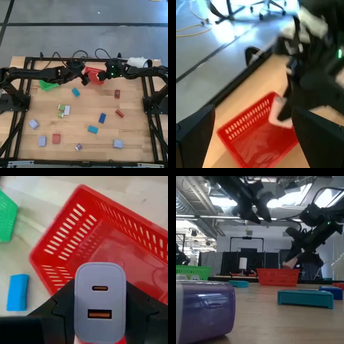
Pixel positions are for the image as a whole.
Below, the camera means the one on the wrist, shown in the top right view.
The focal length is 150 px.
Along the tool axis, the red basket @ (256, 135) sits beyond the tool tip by 0.176 m.
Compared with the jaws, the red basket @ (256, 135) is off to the right.
